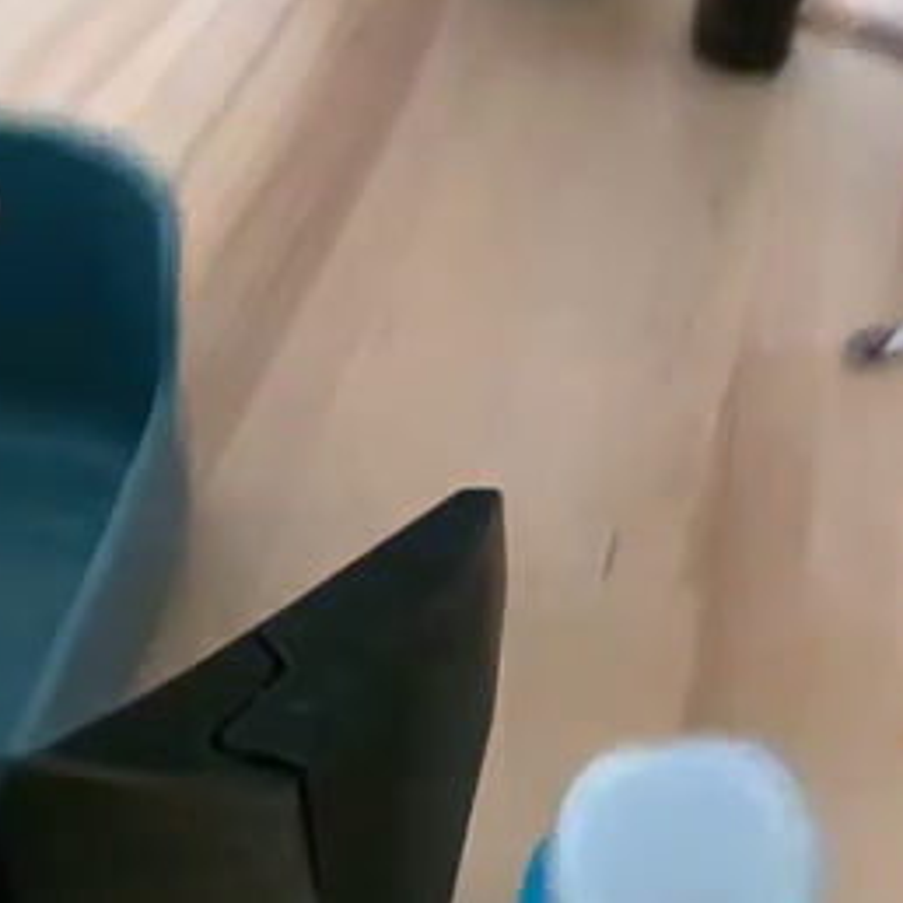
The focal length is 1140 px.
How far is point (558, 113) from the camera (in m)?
0.343
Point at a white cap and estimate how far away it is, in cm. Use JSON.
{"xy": [680, 855], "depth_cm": 11.0}
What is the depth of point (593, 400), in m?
0.273
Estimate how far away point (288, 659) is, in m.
0.072
